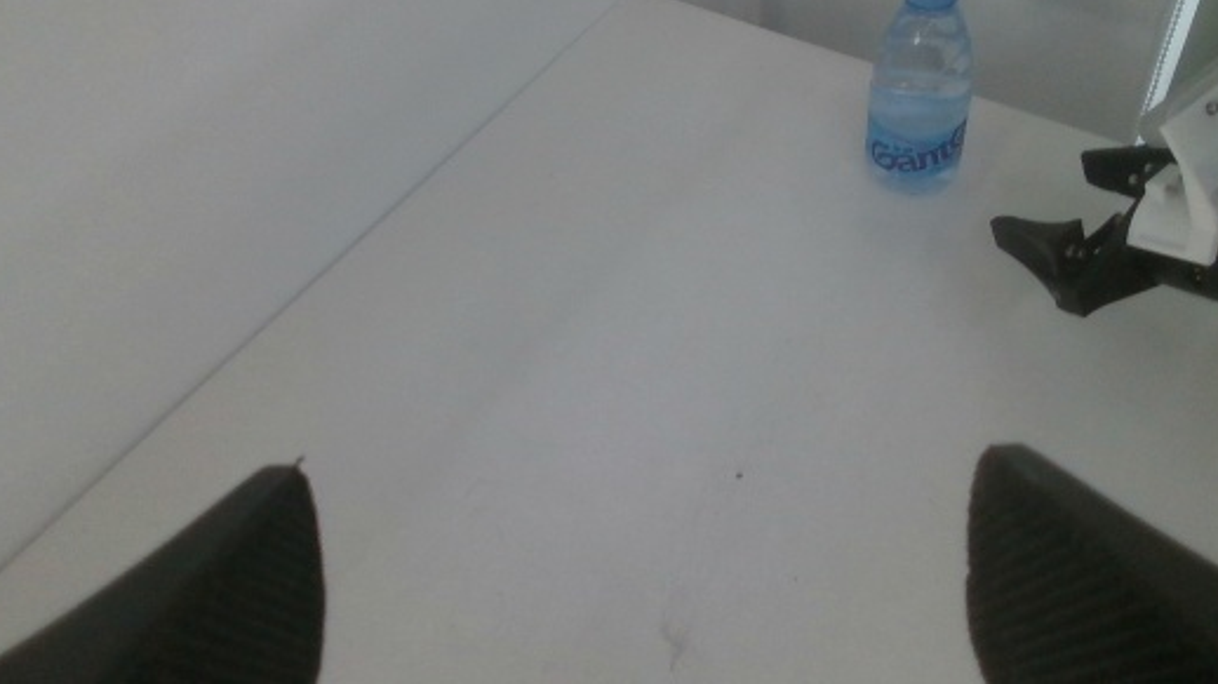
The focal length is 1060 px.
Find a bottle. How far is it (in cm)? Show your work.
Pixel: (925, 64)
Endpoints: (876, 68), (973, 86)
Apparent size = √((973 - 876)² + (86 - 68)²) = 99 px
Physical size ≈ 6.3 cm
Depth = focal length × physical size / apparent size = 1060 × 6.3 / 99 = 67.5 cm
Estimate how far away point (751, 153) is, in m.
0.80
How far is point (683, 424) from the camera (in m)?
0.66
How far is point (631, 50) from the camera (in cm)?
89.8
